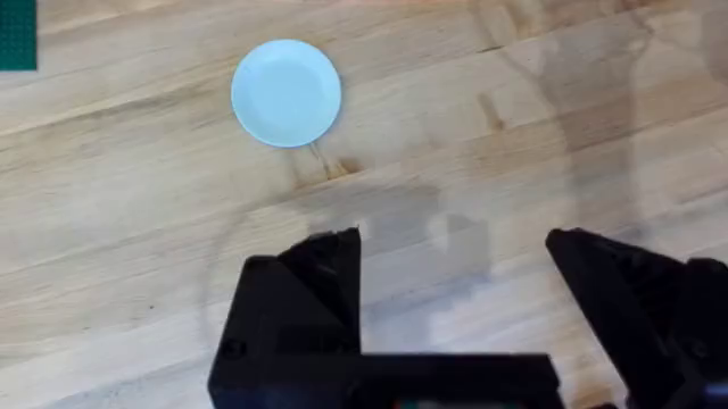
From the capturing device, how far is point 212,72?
44.1 centimetres

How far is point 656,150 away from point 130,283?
0.589 metres

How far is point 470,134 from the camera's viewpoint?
1.488 ft

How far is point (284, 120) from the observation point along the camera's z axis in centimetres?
43.9

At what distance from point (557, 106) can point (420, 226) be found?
20.5 cm

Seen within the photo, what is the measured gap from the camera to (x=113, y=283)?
428 millimetres

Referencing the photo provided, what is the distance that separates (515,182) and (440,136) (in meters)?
0.096

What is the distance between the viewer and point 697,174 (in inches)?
18.33

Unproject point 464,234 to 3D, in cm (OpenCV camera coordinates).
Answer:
(11.3, 2.8, 44.9)

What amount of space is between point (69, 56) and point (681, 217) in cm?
68.6

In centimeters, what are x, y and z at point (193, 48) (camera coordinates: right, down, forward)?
(-17.8, -17.1, 44.1)

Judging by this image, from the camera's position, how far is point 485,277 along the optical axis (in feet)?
1.472

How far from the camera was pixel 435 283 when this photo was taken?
1.462 ft

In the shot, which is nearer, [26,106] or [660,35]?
[26,106]

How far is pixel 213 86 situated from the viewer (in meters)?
0.441
